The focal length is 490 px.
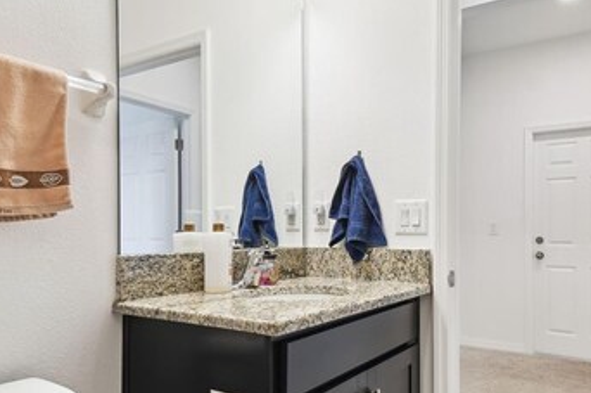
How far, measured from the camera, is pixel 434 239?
1.71 m

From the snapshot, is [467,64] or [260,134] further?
[467,64]

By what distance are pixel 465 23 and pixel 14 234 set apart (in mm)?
3555

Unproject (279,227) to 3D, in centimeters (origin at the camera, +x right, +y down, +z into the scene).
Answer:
(-6, 13, 203)

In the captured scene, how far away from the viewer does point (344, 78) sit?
6.59ft

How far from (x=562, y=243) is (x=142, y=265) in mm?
3730

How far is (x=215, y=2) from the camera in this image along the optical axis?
6.06 ft

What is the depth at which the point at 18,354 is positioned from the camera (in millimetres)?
1146

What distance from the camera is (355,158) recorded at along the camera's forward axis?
1.90 meters

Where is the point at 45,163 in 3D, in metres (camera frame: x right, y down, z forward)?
(-0.56, -0.07, 1.16)

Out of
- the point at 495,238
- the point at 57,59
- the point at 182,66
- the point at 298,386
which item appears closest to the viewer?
the point at 298,386

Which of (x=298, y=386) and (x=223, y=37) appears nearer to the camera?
(x=298, y=386)

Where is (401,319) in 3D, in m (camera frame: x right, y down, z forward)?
(0.35, 0.41, 1.56)

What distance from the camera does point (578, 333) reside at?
3821mm

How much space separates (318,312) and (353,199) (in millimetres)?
751

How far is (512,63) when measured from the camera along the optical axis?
13.9 ft

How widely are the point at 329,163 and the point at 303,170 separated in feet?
0.41

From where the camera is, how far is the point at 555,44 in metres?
4.03

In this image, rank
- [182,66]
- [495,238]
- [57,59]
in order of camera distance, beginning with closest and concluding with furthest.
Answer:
1. [57,59]
2. [182,66]
3. [495,238]

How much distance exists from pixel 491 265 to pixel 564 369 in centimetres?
108

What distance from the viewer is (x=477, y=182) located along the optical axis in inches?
173

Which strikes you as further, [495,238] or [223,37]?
[495,238]

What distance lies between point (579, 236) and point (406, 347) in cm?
304
